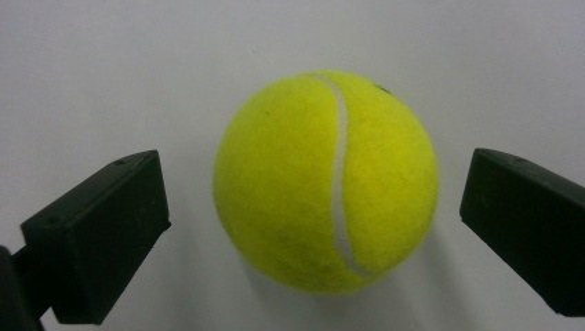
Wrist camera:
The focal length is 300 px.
Question: Find the true width of the tennis ball located at (326,181). [inches] Leave out the unit.
Answer: 2.3

